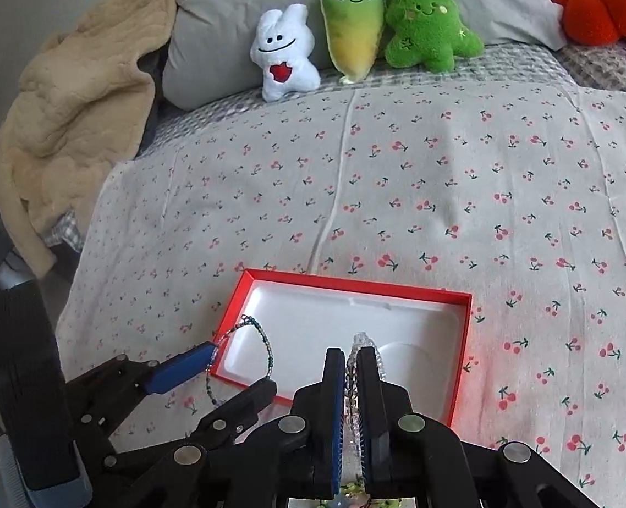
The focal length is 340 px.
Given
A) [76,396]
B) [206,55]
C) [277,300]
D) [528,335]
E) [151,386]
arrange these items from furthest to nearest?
[206,55] > [277,300] > [528,335] > [151,386] > [76,396]

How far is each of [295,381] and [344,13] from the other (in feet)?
1.745

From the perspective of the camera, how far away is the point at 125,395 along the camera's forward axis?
17.3 cm

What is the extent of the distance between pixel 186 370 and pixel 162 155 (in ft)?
1.524

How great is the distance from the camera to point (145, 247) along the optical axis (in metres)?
0.489

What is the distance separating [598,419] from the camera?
0.147m

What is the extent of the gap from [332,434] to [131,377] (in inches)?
6.55

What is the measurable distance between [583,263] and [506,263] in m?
0.074

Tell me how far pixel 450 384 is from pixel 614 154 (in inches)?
12.25

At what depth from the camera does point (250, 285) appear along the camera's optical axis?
10.94 inches

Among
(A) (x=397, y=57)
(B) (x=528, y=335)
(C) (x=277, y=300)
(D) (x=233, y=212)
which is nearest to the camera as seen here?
(B) (x=528, y=335)

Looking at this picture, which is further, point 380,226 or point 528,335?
point 380,226

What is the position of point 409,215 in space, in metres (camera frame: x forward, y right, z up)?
(0.314, 0.092, 0.037)

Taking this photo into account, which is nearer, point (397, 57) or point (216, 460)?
point (216, 460)

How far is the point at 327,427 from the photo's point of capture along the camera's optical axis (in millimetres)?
77

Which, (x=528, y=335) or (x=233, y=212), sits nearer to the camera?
(x=528, y=335)

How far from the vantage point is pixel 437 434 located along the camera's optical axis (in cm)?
6.6

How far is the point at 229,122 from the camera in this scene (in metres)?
0.505

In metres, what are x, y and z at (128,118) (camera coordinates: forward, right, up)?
(0.707, -0.466, 0.337)

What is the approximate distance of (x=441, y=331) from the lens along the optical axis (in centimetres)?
20.5

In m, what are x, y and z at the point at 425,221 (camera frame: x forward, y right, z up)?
(0.302, 0.104, 0.031)

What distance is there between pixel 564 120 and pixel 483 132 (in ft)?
0.343

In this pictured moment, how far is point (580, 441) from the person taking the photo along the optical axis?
0.476 ft
